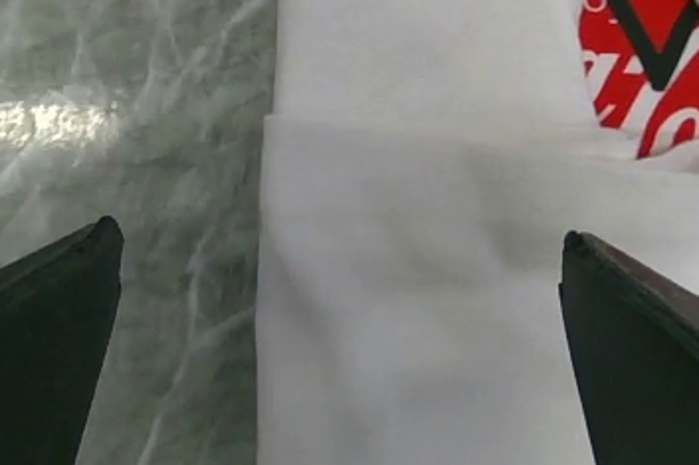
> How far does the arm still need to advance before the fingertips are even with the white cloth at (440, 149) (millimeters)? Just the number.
75
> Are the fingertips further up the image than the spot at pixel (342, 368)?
yes
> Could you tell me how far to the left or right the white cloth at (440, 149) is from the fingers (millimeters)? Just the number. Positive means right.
27
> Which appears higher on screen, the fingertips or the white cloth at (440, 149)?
the white cloth at (440, 149)
